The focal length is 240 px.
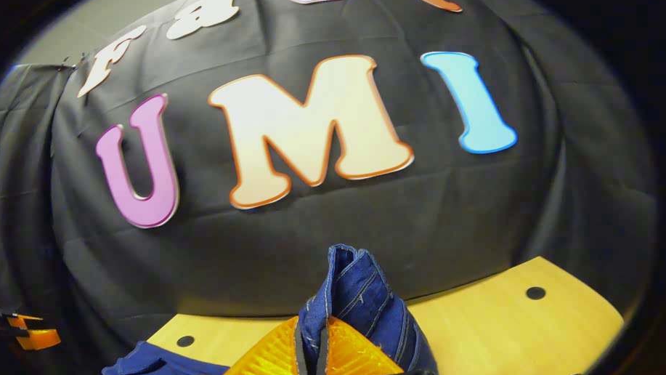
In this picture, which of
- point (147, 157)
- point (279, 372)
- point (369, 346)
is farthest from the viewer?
point (147, 157)

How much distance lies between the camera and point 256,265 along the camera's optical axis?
0.436m

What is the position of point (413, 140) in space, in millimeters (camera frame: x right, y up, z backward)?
(156, 105, -423)

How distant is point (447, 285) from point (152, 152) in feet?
2.488

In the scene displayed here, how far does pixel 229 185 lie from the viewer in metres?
0.408

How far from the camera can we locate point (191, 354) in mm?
325

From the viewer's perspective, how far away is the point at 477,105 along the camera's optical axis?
1.398ft

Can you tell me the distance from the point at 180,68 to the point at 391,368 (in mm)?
644

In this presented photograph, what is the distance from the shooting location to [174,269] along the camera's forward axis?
17.00 inches

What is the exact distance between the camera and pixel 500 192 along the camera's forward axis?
1.420 ft

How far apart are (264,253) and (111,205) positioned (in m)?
0.440

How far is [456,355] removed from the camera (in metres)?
0.256

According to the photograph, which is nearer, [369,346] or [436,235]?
[369,346]

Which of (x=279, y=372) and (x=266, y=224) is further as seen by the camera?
(x=266, y=224)

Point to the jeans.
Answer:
(362,295)

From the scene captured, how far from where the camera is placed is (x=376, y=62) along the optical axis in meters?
0.422

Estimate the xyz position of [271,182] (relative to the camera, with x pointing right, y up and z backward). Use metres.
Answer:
(-0.110, 0.012, -0.410)

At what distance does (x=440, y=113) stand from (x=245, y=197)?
435 mm
